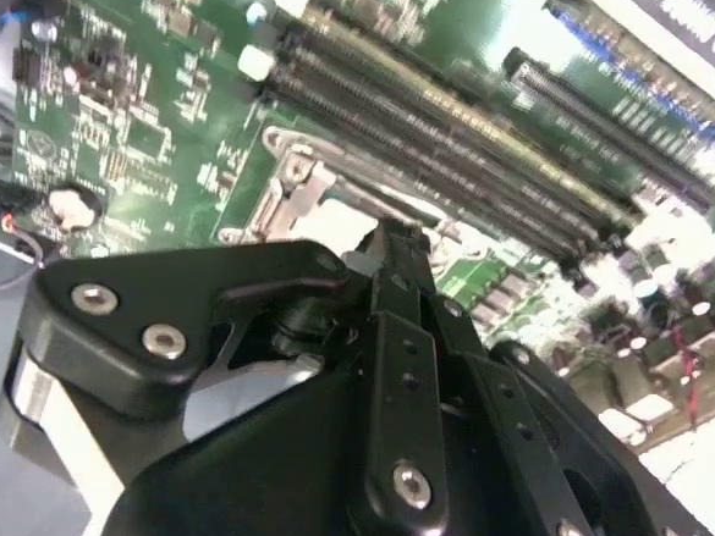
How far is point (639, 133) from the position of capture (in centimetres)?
16.5

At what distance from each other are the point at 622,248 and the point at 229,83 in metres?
0.156

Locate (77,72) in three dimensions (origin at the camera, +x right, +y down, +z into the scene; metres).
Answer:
(-0.098, -0.069, 0.170)

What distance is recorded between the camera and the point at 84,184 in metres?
0.213

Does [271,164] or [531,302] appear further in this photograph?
[531,302]

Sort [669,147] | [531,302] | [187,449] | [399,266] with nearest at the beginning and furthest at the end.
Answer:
[187,449] < [399,266] < [669,147] < [531,302]

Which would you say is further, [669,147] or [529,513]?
[669,147]

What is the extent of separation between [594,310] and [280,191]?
0.149 meters

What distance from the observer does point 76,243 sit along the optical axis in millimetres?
235

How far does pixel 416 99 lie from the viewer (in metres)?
0.168

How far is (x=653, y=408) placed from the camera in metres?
0.213

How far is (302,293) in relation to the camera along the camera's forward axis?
10.2 cm

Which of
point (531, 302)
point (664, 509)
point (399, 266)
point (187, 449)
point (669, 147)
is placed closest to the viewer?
point (187, 449)

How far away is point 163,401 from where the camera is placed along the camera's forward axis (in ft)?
0.223

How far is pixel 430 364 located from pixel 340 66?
11.6 centimetres

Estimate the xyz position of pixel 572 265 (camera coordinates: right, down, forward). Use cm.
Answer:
(8.7, -0.1, 19.4)

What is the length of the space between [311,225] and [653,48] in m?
0.136

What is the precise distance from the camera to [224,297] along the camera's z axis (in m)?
0.085

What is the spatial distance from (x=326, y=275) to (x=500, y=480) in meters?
0.053

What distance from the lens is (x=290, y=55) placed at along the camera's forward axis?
0.160 metres

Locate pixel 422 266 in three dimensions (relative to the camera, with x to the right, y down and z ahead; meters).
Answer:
(0.019, 0.000, 0.140)

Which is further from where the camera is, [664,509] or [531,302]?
[531,302]
